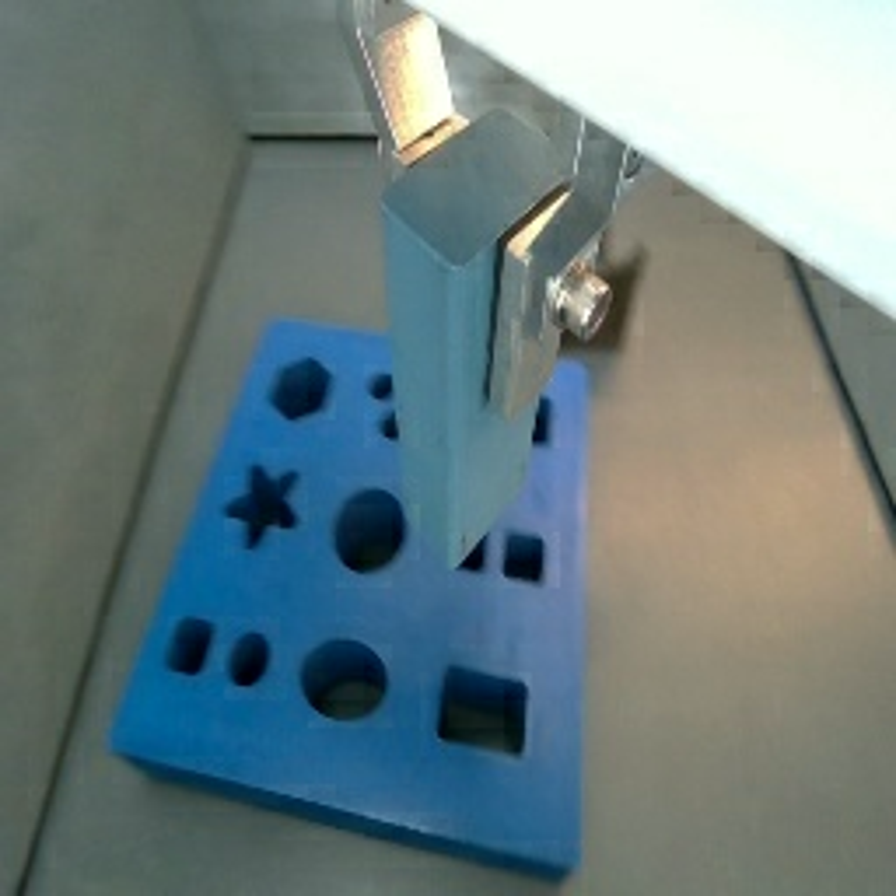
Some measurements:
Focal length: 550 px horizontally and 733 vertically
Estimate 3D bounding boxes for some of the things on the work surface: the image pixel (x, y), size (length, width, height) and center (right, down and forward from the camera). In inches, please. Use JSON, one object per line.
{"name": "blue shape sorting board", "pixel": [306, 652], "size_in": [8.8, 8.8, 2.0], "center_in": [-1.4, 2.1, 13.1]}

